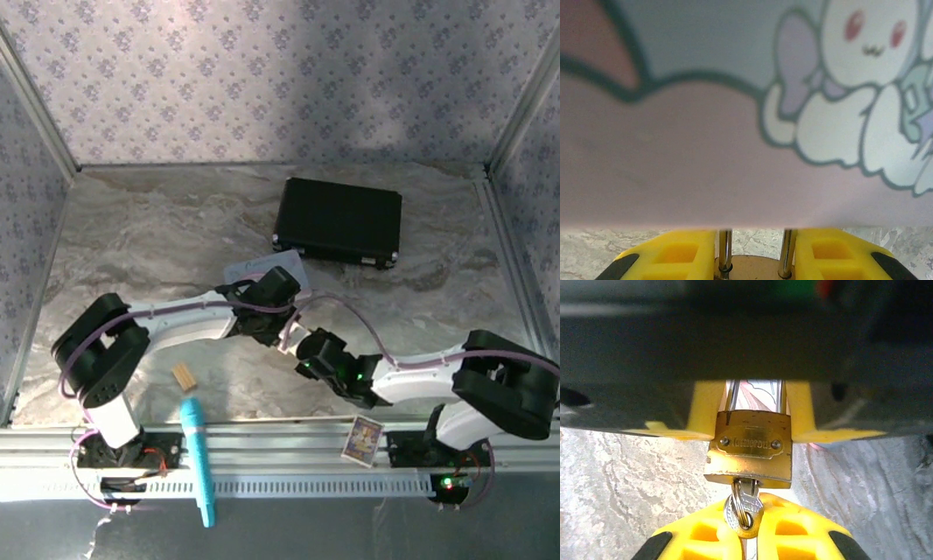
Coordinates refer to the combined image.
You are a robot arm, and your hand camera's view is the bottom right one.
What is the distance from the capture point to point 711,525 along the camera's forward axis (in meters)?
0.072

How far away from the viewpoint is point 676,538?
6.1 centimetres

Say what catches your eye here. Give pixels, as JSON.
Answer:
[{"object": "small brass padlock", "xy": [749, 449]}, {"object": "silvery key", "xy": [745, 510]}]

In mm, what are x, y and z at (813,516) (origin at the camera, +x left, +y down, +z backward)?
(-21, 30, -71)

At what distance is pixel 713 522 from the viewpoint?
72mm

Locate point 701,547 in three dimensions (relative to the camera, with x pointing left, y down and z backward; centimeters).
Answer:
(1.2, 3.3, -5.9)

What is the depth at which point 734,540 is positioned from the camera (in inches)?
2.37

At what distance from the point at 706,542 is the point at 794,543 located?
0.023m

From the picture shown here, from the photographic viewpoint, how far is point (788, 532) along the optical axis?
0.073m

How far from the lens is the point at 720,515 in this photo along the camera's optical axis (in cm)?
7.4

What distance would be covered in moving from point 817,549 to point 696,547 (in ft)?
0.103

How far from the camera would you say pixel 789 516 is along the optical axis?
72mm

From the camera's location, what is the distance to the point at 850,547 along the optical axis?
56 mm

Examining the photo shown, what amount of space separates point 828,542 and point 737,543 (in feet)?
0.077
